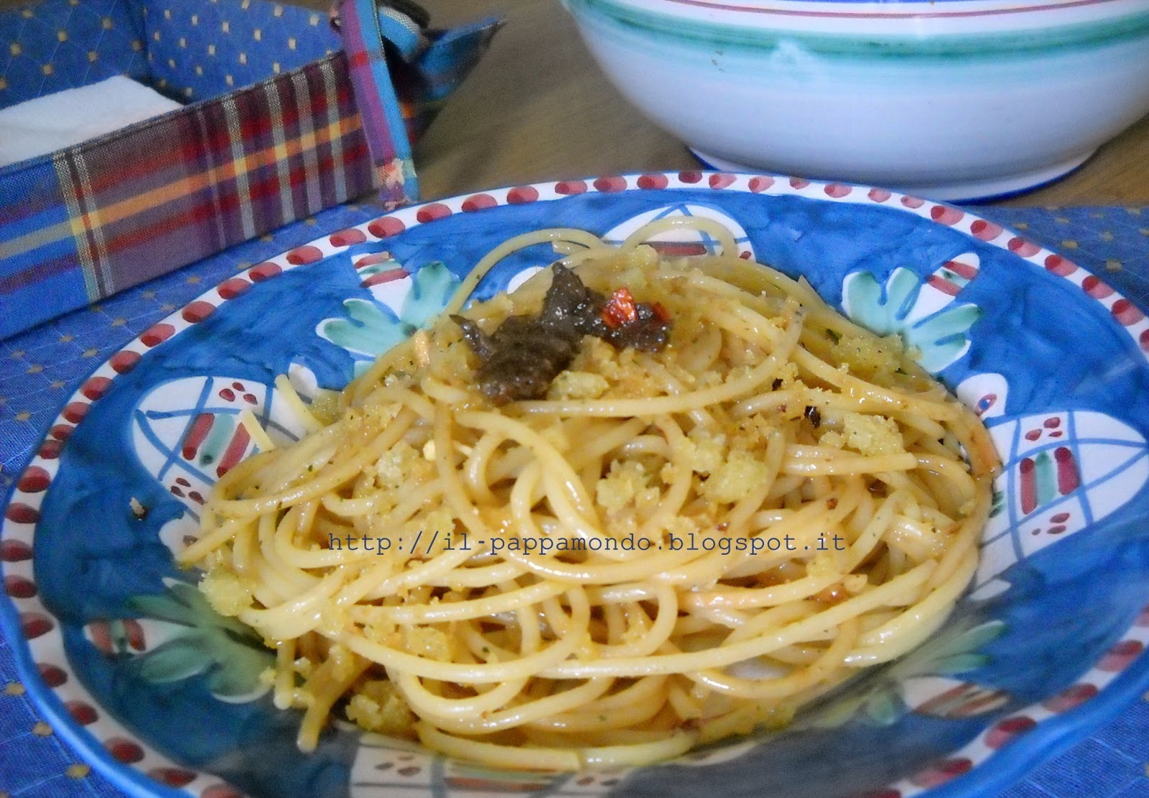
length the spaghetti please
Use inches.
~6.4 inches

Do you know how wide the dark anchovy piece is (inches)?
~0.8 inches

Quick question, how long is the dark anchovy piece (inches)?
~1.6 inches

